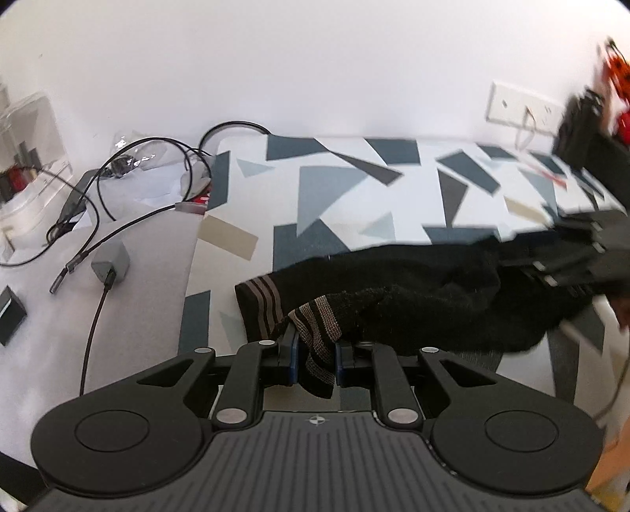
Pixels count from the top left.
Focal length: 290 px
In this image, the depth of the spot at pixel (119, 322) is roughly 8.7 in.
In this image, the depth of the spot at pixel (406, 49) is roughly 16.0 in.
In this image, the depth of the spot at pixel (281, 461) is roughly 1.9 in.
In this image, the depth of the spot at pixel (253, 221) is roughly 13.9 in.
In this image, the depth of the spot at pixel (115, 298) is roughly 9.3 in.
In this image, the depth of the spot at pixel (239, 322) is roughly 9.8 in.
